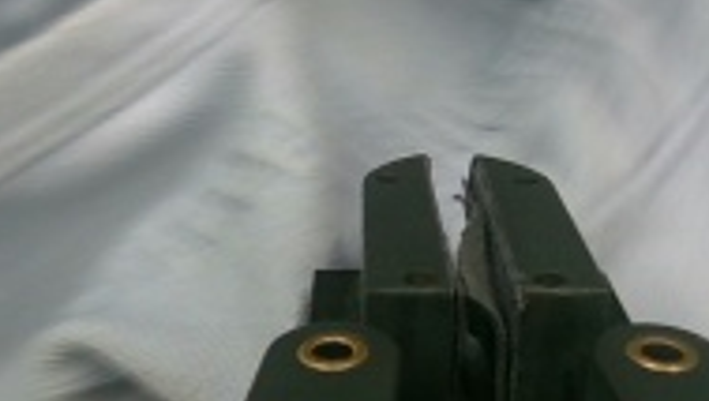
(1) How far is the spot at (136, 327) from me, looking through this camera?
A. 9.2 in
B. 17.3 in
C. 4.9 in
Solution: C
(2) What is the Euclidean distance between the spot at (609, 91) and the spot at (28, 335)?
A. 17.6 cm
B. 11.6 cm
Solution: B
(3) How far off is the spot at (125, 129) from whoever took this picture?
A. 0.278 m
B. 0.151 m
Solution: B
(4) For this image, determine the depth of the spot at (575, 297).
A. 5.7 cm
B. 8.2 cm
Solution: B
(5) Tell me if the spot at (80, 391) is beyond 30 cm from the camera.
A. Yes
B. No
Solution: B
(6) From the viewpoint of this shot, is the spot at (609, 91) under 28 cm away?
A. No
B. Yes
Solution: B
